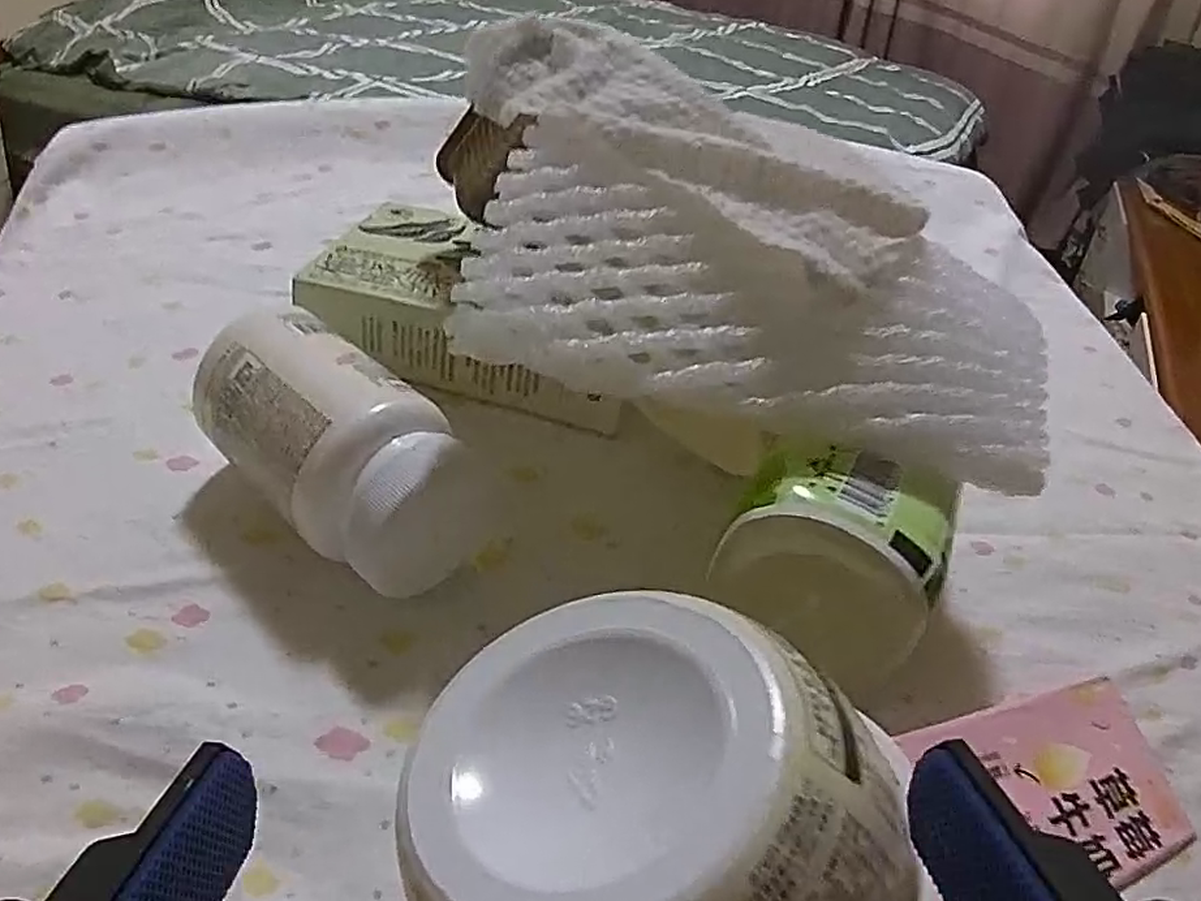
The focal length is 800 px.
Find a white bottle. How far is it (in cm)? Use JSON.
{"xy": [331, 447], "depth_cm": 17.7}
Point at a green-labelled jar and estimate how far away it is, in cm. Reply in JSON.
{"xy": [839, 544], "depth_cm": 15.8}
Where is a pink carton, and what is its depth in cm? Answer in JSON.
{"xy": [1087, 798], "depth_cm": 13.6}
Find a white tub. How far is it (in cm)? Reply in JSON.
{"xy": [657, 863], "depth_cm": 8.7}
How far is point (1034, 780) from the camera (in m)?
0.139
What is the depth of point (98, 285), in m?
0.293
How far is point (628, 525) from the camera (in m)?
0.229
